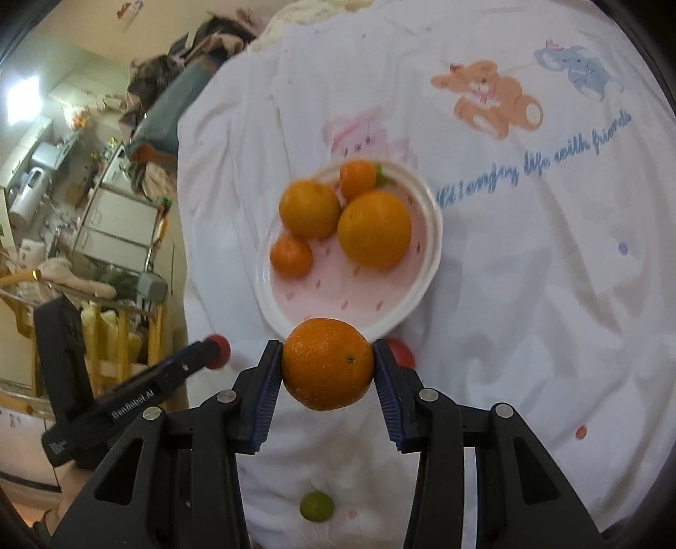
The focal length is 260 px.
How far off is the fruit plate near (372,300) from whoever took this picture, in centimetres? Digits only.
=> 22.3
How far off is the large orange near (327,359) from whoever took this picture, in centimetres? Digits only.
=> 10.0
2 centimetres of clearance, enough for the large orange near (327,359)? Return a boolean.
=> false
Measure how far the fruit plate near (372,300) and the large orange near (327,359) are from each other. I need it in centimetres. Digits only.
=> 13.0
